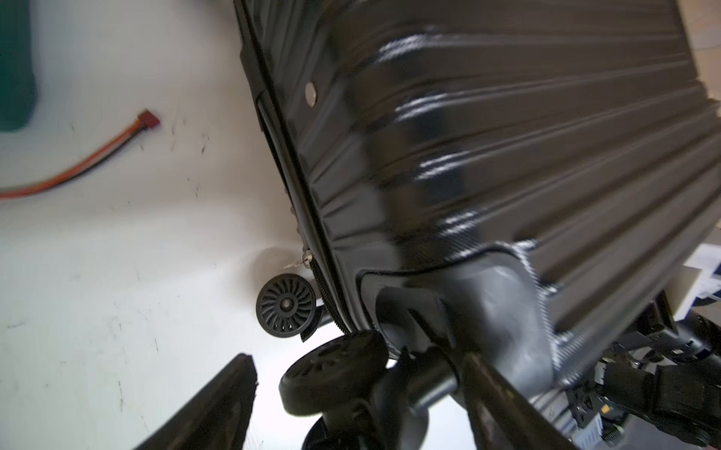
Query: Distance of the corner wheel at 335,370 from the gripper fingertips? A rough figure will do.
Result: 0.01 m.
